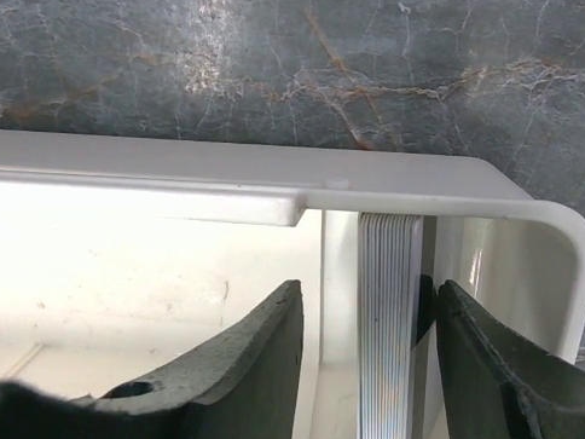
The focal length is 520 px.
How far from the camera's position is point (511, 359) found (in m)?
0.084

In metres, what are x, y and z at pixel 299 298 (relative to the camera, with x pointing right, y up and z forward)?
(0.002, -0.021, 0.140)

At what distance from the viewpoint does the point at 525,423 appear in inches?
2.37

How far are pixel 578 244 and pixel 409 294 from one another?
0.041 metres

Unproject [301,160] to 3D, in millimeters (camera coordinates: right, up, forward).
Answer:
(3, 17, 148)

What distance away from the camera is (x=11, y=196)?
0.121 meters

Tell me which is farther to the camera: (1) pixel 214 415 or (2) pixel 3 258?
(2) pixel 3 258

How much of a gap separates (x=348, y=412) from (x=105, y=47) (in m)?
0.140

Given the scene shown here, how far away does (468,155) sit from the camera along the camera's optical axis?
16.5 cm

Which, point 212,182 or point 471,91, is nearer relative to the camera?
point 212,182

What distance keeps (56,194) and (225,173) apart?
0.035 metres

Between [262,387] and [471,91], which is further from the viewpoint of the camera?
[471,91]

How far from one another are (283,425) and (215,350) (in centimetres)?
3.3

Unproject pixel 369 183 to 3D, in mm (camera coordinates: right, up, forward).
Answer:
(19, 9, 123)

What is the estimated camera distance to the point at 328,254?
18.3 centimetres

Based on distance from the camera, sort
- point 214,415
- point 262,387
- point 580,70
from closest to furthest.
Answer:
point 214,415, point 262,387, point 580,70

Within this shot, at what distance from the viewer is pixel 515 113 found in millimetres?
157

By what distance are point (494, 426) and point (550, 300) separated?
6.2cm

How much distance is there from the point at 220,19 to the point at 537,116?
103mm

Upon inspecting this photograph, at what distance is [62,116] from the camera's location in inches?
7.30

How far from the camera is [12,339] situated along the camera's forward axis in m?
0.219

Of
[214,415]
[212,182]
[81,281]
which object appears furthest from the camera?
[81,281]

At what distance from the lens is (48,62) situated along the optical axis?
179mm
